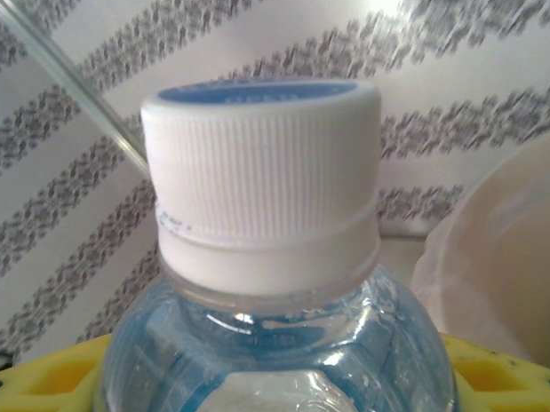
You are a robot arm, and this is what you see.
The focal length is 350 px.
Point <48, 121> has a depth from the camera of 71.4 cm.
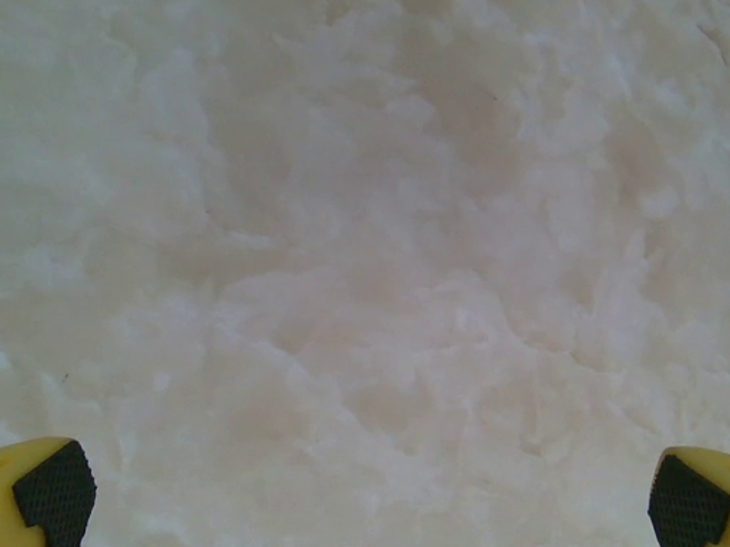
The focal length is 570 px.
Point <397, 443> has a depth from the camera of 21.1 cm.
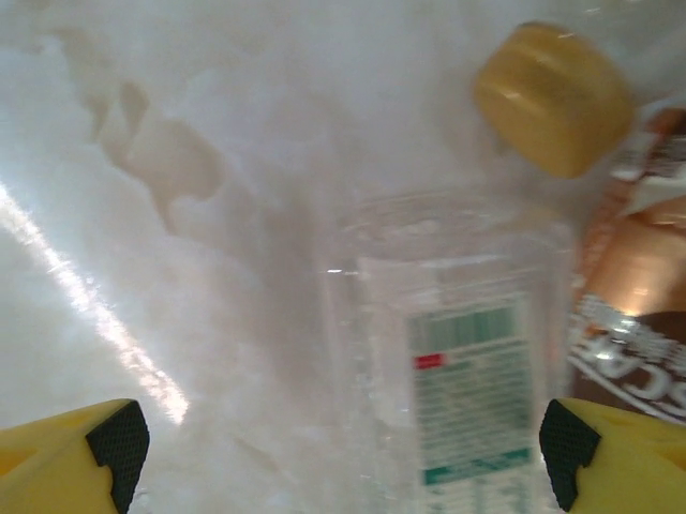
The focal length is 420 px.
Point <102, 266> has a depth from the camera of 13.4 cm.
